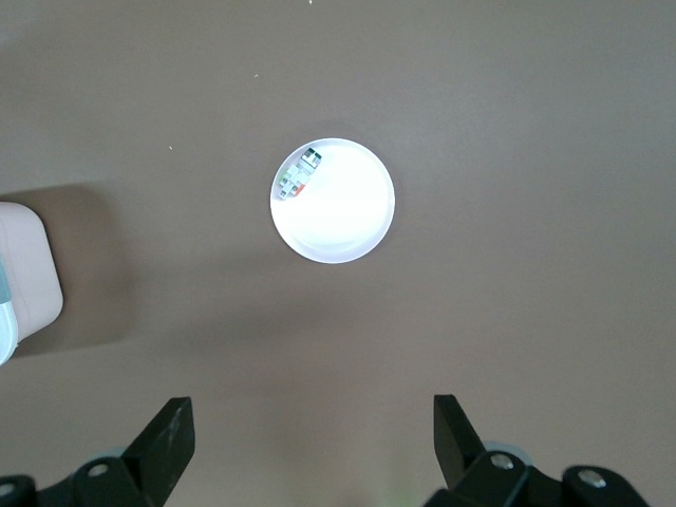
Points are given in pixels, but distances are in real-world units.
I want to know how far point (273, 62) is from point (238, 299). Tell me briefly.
Between point (273, 62) and point (238, 299), the distance is 36.2 centimeters.
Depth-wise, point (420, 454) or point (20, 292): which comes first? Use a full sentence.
Of point (420, 454) and point (20, 292), the lower depth value goes to point (20, 292).
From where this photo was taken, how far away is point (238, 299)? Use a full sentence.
Relative to the camera, point (238, 299) sits at a depth of 65.1 centimeters.
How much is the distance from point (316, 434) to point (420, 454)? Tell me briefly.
As the crow flies, point (316, 434) to point (420, 454) is 18.1 centimeters.
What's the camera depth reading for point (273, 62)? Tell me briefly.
By my estimate, point (273, 62) is 59.5 centimeters from the camera.
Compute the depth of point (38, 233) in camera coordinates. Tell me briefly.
Point (38, 233) has a depth from the camera of 60.6 centimeters.
